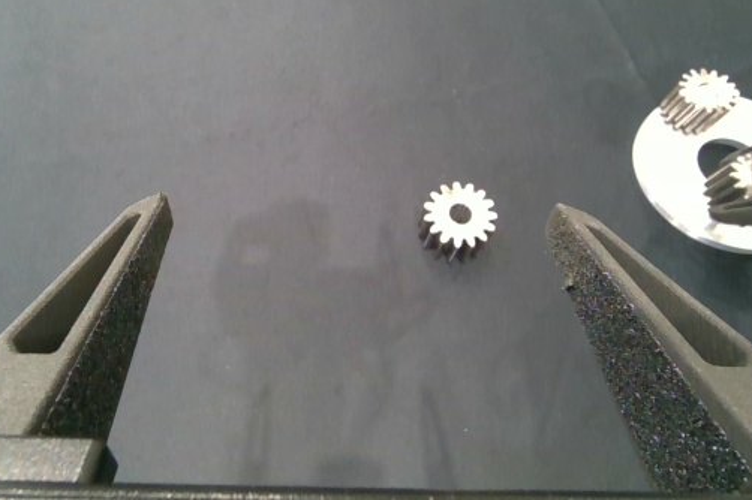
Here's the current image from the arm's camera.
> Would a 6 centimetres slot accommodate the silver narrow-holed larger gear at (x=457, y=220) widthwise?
Yep
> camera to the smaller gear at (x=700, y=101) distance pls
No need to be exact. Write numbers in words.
Thirty-six centimetres
